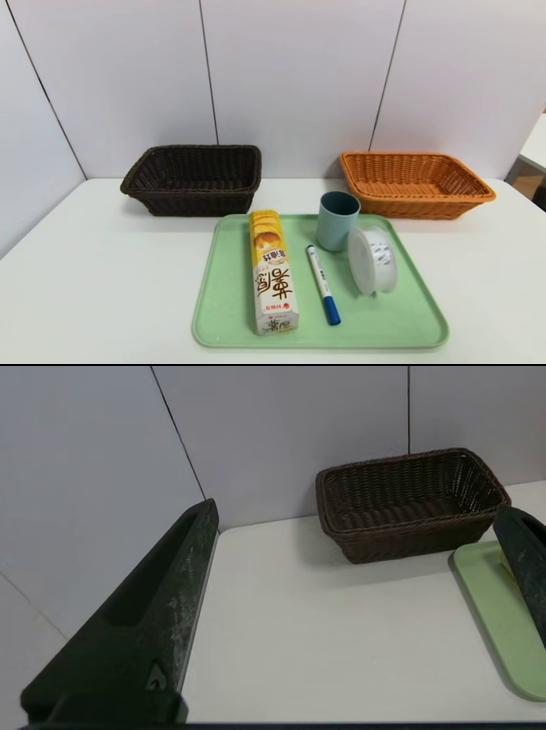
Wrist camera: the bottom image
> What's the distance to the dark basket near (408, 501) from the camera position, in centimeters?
The dark basket near (408, 501) sits about 73.9 cm away.
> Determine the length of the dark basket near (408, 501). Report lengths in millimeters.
I'd guess 293 mm.
